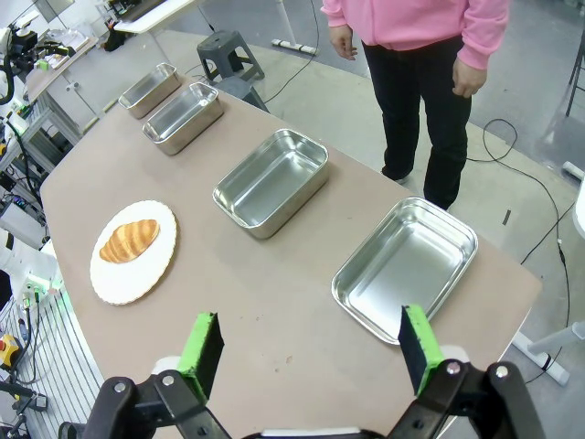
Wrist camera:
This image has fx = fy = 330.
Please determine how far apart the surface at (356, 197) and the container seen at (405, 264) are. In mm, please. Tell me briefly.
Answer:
I get 139 mm.
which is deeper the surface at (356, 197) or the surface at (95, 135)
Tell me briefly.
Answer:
the surface at (95, 135)
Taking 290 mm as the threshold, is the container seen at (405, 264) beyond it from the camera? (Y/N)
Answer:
Y
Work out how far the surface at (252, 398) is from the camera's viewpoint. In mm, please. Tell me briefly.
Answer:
I'd estimate 413 mm.
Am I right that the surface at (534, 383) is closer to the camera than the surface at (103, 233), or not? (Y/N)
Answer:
N
